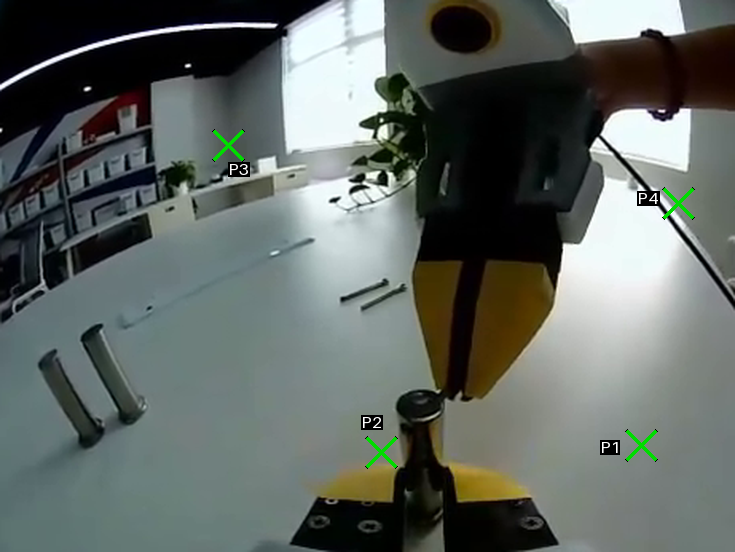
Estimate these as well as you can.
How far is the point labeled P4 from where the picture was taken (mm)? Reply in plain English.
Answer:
The point labeled P4 appears at a camera distance of 1428 mm.
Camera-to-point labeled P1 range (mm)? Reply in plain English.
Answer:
From where the picture was taken, the point labeled P1 is about 111 mm away.
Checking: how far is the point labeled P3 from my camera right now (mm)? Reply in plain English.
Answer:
From the viewpoint of this photo, the point labeled P3 is 5142 mm away.
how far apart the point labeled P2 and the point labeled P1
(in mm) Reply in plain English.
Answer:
The direct distance between the point labeled P2 and the point labeled P1 works out to 135 mm.
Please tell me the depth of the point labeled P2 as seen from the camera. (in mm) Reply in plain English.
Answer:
In camera coordinates, the point labeled P2 has a depth of 144 mm.
